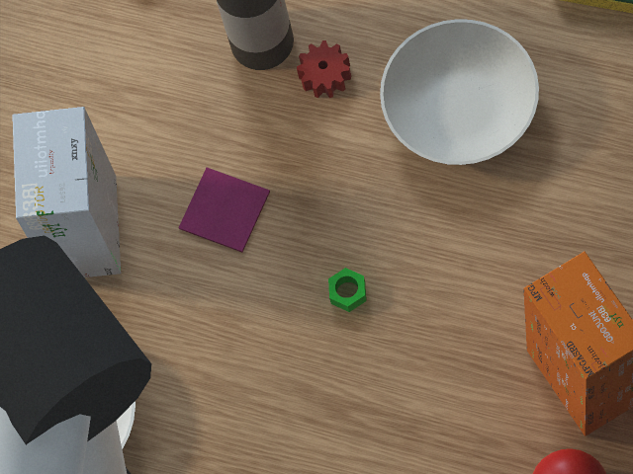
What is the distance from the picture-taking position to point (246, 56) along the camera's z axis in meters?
2.327

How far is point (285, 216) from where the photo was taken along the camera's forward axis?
2.297 meters

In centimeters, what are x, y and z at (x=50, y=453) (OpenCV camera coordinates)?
(-17.5, 14.3, 165.3)

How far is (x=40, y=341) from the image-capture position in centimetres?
163.9

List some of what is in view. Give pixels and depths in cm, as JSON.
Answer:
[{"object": "tile", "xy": [224, 209], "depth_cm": 230.1}, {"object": "gear", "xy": [323, 69], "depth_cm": 232.1}]

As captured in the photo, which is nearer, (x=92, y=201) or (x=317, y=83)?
(x=92, y=201)

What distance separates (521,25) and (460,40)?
2.52 inches

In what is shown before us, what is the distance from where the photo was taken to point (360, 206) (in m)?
2.293

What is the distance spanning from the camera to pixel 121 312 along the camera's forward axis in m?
2.280

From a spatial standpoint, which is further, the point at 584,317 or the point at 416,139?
the point at 416,139

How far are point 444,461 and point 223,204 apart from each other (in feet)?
1.042

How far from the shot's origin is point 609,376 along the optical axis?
2.071 metres

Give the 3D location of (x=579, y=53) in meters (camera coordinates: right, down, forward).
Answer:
(0.244, -0.170, 2.325)

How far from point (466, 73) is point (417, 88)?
0.047 meters

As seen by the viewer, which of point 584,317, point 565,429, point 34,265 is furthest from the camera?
point 565,429

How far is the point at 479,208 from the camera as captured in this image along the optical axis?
2282 millimetres

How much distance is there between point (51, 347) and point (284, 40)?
74.3 cm

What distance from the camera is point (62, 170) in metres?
2.155
